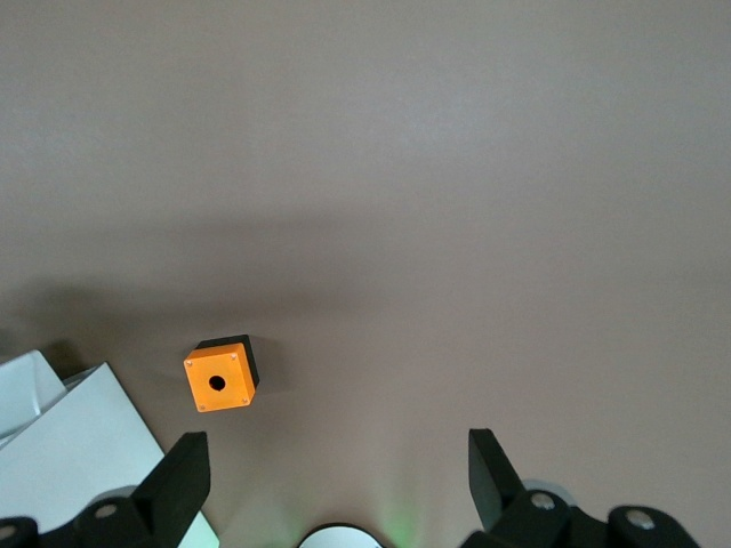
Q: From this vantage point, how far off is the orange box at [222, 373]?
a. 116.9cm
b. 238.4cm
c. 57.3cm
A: c
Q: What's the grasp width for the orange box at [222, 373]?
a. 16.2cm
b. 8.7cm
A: b
